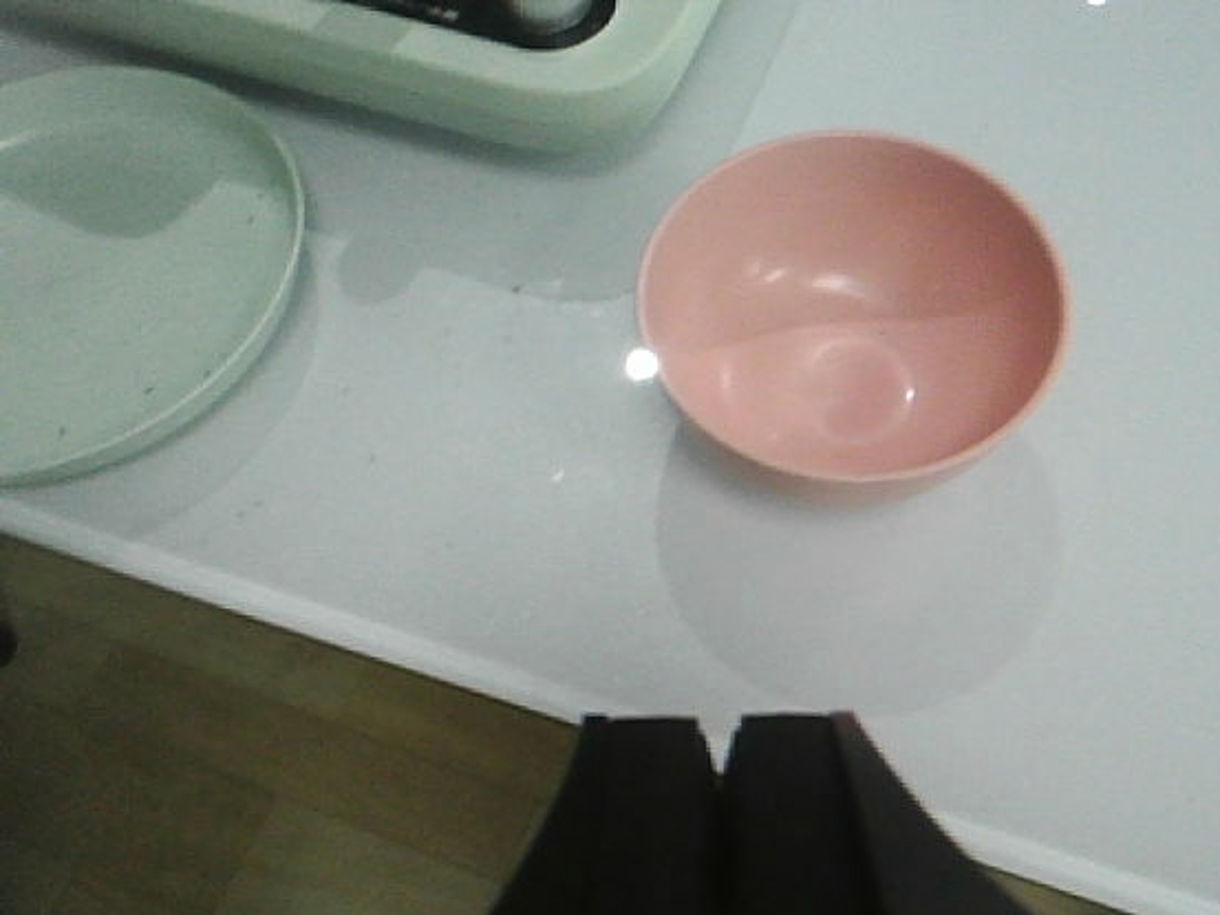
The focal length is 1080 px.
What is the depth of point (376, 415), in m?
0.39
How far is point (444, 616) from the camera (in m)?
0.36
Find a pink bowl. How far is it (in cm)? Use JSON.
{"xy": [850, 296], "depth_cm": 40.0}
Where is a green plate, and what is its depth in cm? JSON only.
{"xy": [148, 192], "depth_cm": 42.9}
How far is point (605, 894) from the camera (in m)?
0.08
